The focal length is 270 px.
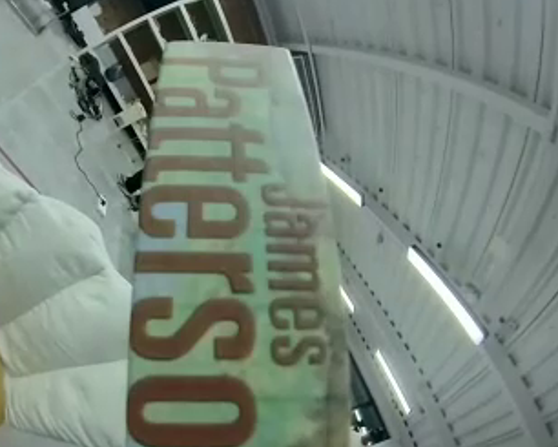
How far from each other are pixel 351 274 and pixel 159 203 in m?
6.089

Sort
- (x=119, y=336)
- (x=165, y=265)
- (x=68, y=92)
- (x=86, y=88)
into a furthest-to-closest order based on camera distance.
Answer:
1. (x=86, y=88)
2. (x=68, y=92)
3. (x=119, y=336)
4. (x=165, y=265)

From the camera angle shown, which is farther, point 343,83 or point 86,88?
point 343,83

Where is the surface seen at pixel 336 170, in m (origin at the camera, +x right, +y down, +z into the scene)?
(0.927, -0.865, 4.761)

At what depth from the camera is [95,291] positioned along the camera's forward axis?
550 mm

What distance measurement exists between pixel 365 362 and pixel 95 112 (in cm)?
615.0

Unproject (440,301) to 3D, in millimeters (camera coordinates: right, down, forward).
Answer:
(2120, 871, 3394)

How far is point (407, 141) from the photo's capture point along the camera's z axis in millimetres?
3280

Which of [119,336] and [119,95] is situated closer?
[119,336]

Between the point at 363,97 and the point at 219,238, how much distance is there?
4219mm

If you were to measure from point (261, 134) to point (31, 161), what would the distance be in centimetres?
180.8

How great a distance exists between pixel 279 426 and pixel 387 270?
498.6 cm

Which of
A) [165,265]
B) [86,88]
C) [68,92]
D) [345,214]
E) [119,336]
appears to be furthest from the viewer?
[345,214]

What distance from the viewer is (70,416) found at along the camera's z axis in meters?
0.362

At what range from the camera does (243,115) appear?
0.087 metres

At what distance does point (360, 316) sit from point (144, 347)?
606.3cm

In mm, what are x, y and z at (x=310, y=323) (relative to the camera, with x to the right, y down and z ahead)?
(8, 22, 60)

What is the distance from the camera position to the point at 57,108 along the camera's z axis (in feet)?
6.192

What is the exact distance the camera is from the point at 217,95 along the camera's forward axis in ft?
0.293

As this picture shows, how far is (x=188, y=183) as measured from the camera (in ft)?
0.228

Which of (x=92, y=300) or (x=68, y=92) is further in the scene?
(x=68, y=92)

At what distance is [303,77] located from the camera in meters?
4.533

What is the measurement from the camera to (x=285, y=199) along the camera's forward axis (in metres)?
0.075
